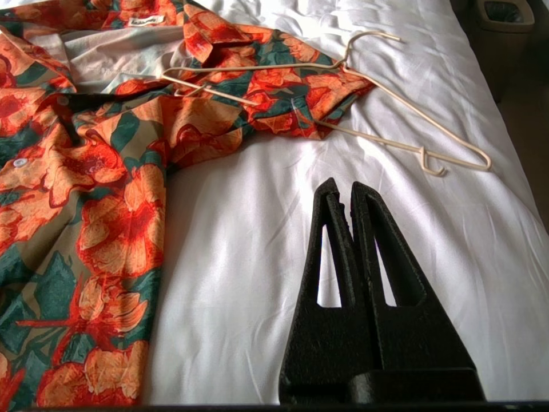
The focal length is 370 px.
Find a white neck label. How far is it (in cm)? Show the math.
Pixel: (138, 22)
Endpoints: (128, 22), (163, 19)
Size in the image = sqrt((163 - 128)^2 + (22 - 19)^2) = 35 px
True size: about 5.7 cm
Distance from the camera = focal length * true size / size in the image = 370 * 5.7 / 35 = 60.3 cm
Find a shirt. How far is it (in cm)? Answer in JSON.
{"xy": [76, 129], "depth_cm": 40.0}
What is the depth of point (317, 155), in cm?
38.1
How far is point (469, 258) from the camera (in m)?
0.305
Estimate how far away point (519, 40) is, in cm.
118.6
